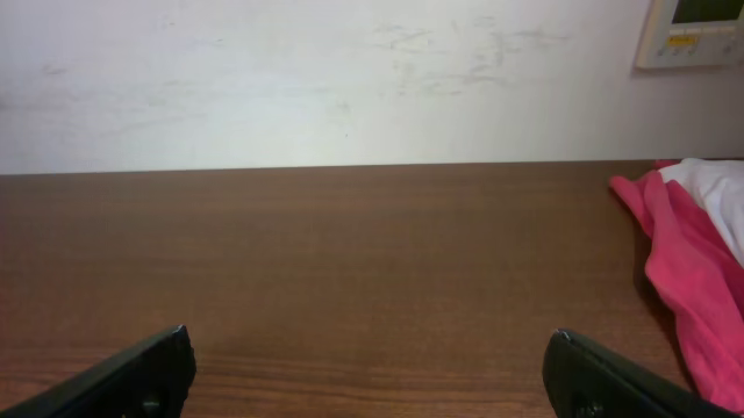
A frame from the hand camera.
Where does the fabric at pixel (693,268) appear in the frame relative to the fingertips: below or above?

above

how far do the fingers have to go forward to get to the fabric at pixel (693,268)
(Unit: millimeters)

209 millimetres

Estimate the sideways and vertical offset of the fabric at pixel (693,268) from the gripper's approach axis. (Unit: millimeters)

286 millimetres to the right, 115 millimetres down

